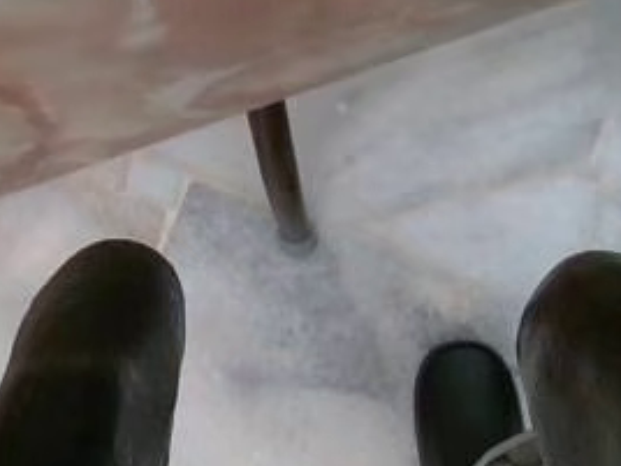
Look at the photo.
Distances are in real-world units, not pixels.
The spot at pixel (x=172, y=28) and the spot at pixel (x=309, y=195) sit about 41 cm from each other.
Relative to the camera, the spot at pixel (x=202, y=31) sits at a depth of 26 cm.
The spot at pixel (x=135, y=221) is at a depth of 67 cm.
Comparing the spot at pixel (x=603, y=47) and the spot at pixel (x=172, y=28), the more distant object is the spot at pixel (x=603, y=47).
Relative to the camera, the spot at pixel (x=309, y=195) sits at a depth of 66 cm.
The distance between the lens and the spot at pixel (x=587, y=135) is 64 cm.
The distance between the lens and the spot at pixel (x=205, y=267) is 66 cm.
